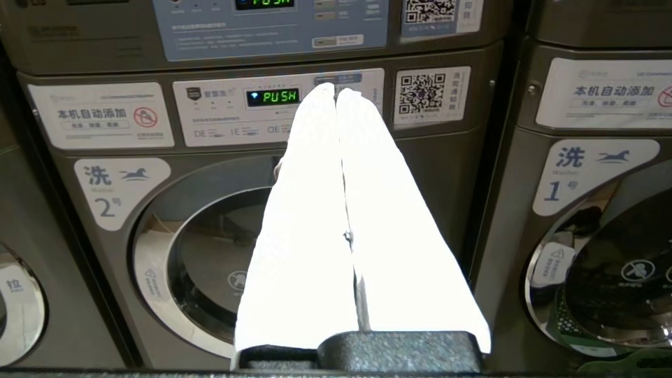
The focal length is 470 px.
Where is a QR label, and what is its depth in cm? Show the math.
Pixel: (431, 89)
Edge pixels: (396, 99), (466, 93)
Apparent span = sqrt((466 - 396)^2 + (99 - 93)^2) = 70 px
Physical span ≈ 10.0 cm
Distance from the camera = focal length * physical span / apparent span = 470 * 10.0 / 70 = 67.1 cm
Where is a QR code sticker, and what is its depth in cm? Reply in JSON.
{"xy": [431, 1], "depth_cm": 56.8}
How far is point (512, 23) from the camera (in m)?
0.658
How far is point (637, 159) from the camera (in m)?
0.674
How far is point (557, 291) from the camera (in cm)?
84.3
